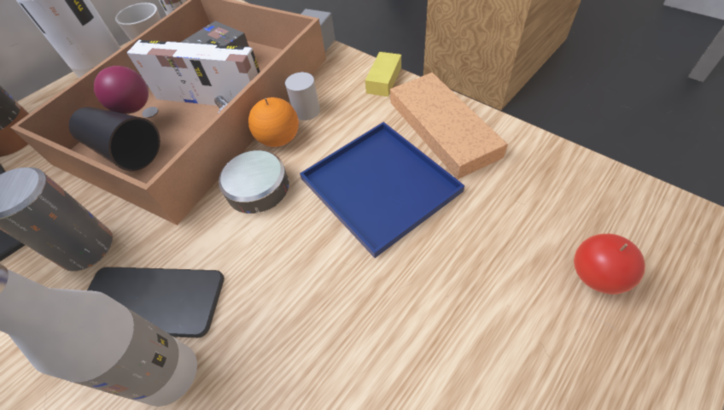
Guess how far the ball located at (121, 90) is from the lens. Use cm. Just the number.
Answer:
52.4
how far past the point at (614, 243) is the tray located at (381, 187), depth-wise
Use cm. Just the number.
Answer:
12.8
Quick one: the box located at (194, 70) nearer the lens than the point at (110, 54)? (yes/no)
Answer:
yes
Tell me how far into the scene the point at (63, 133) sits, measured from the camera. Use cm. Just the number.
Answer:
57.3
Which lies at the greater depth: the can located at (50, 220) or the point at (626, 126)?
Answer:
point at (626, 126)
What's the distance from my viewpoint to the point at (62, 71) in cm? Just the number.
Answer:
75.9
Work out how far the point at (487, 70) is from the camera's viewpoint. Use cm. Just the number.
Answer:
153.6
